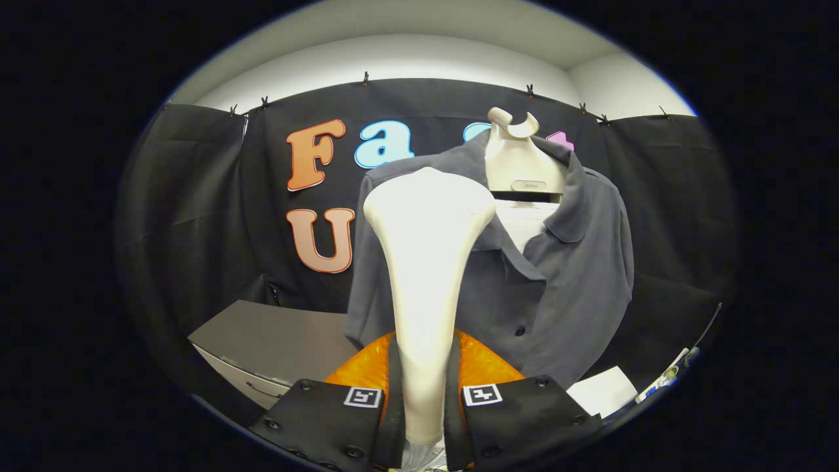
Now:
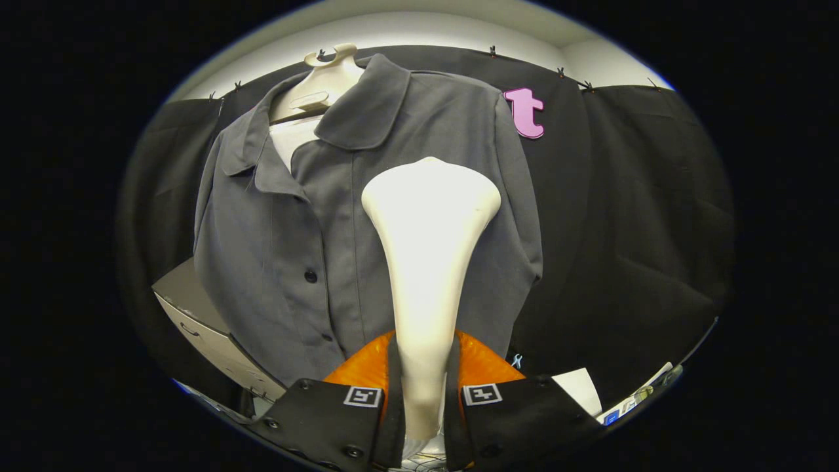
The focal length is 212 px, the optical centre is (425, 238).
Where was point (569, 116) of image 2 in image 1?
[593, 154]
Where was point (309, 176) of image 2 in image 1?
[548, 256]
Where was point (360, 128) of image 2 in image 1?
[577, 220]
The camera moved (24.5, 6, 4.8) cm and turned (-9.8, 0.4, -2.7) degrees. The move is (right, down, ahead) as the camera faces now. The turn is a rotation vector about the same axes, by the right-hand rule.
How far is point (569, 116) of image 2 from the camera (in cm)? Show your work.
In image 1: (593, 154)
Lens distortion: too large to triangulate
Depth by eye: about 64.6 cm
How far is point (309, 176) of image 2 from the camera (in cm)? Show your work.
In image 1: (548, 256)
Lens distortion: too large to triangulate
Depth by eye: about 16.6 cm
